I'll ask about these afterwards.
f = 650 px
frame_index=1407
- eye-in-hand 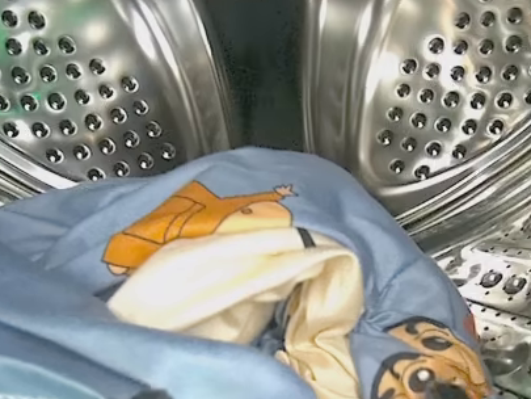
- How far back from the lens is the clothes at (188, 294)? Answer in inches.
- 6.0 inches
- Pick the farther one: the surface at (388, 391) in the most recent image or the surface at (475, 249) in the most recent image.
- the surface at (475, 249) in the most recent image
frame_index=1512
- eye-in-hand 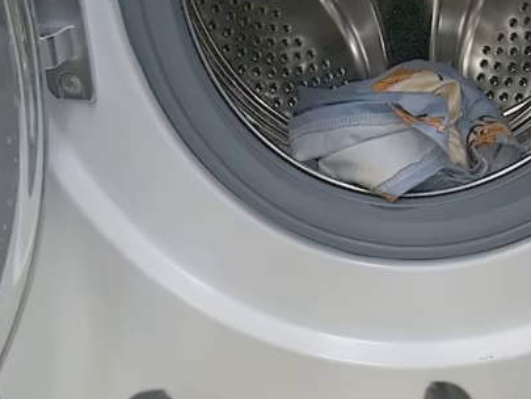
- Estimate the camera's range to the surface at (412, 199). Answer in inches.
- 16.8 inches
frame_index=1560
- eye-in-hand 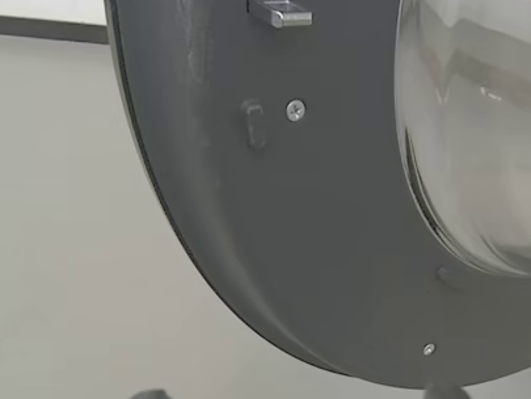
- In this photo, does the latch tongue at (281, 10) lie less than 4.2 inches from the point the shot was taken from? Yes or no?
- no
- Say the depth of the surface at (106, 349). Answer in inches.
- 27.9 inches
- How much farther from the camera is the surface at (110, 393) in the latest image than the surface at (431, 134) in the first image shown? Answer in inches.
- 11.4 inches
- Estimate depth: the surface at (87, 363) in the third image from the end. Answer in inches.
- 5.0 inches
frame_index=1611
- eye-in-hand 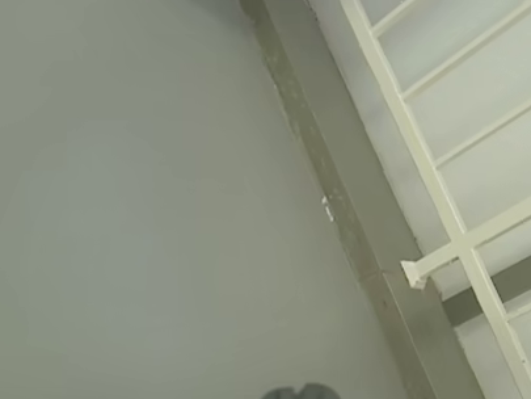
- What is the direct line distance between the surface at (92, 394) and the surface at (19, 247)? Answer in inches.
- 7.9 inches
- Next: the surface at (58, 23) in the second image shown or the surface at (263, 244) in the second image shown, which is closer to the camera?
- the surface at (58, 23) in the second image shown
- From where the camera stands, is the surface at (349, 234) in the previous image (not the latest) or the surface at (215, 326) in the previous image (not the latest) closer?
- the surface at (349, 234) in the previous image (not the latest)
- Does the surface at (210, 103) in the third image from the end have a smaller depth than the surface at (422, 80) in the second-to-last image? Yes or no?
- no
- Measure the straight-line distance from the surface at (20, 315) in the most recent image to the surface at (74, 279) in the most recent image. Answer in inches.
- 3.7 inches
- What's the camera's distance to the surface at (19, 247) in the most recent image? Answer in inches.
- 31.1 inches
